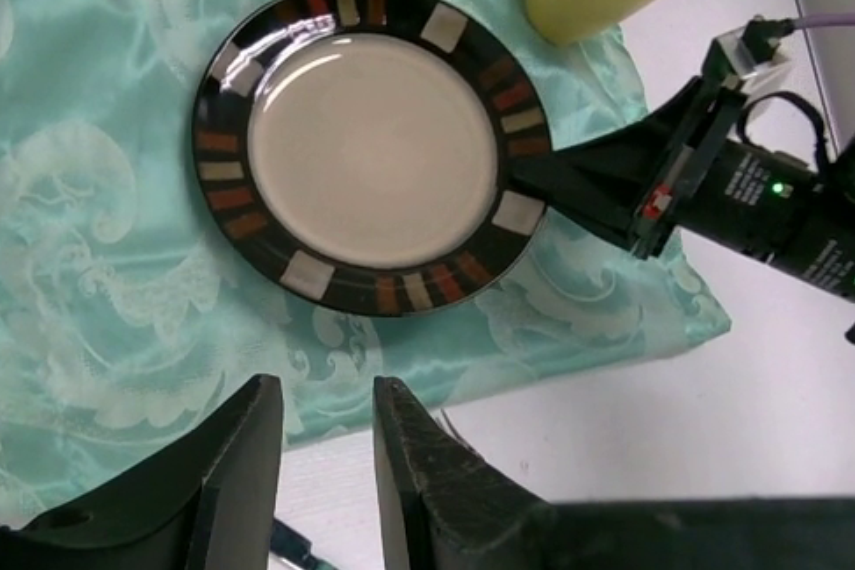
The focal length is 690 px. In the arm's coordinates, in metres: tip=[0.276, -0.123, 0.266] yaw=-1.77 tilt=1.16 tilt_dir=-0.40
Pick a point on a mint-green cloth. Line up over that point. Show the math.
Mint-green cloth: pixel (51, 18)
Where the gripper would land: (153, 440)
Error right in the picture ≈ -0.072 m
Error up in the picture ≈ 0.236 m
Picture right, in the arm's axes = (cos(yaw), sin(yaw)) = (cos(-1.77), sin(-1.77)) = (-0.198, -0.980)
Picture up, in the arm's axes = (-sin(yaw), cos(yaw)) = (0.980, -0.198)
Move = error right × picture right + error up × picture up = -0.072 × (-0.198, -0.980) + 0.236 × (0.980, -0.198) = (0.246, 0.024) m
Target = tip + move = (0.276, -0.123) + (0.246, 0.024) = (0.522, -0.099) m
Distance to move = √(0.246² + 0.024²) = 0.247 m
Already lined up (within 0.02 m)? 0.247 ≥ 0.02, so no
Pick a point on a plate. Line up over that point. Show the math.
Plate: pixel (367, 120)
Where the gripper would land: (153, 440)
Error right in the picture ≈ 0.123 m
Error up in the picture ≈ 0.208 m
Picture right, in the arm's axes = (cos(yaw), sin(yaw)) = (cos(-1.77), sin(-1.77)) = (-0.198, -0.980)
Picture up, in the arm's axes = (-sin(yaw), cos(yaw)) = (0.980, -0.198)
Move = error right × picture right + error up × picture up = 0.123 × (-0.198, -0.980) + 0.208 × (0.980, -0.198) = (0.179, -0.162) m
Target = tip + move = (0.276, -0.123) + (0.179, -0.162) = (0.455, -0.285) m
Distance to move = √(0.179² + (-0.162)²) = 0.241 m
Already lined up (within 0.02 m)? 0.241 ≥ 0.02, so no
